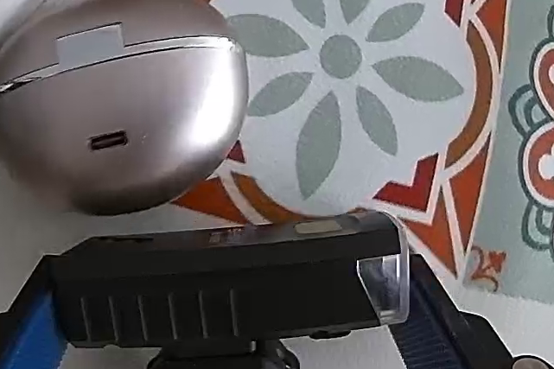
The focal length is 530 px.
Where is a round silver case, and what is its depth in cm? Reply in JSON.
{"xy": [116, 101], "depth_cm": 11.0}
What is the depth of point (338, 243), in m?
0.099
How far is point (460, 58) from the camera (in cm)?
13.8
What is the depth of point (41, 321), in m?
0.093
